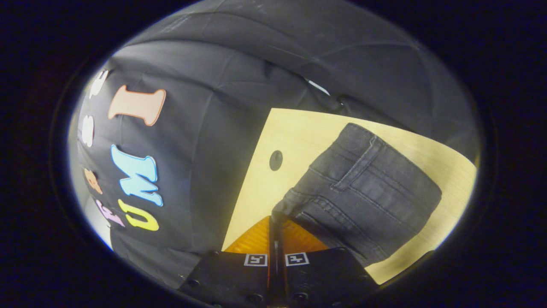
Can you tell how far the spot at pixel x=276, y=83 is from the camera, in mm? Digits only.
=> 489
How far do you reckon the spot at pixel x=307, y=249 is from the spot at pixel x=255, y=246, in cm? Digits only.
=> 3.6
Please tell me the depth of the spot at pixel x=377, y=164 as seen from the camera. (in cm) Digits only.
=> 13.4
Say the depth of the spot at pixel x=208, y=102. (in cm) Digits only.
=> 43.8
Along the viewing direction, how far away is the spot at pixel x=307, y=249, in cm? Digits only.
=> 7.2
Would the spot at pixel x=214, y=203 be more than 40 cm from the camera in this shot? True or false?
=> True.
